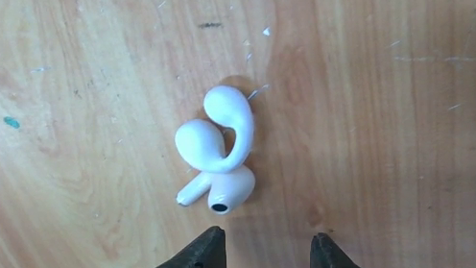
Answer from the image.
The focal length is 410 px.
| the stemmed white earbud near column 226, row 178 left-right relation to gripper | left |
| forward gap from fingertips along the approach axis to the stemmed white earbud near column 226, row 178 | 0.6 centimeters |
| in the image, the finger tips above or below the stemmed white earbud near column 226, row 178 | below |
